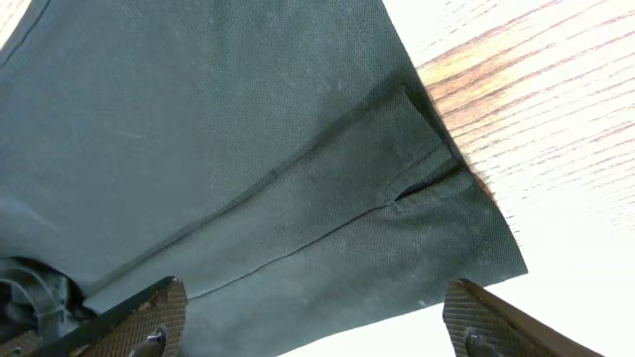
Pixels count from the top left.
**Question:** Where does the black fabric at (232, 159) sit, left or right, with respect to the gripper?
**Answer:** That's left.

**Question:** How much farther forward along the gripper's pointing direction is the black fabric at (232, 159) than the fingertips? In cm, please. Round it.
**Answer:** 13 cm forward.

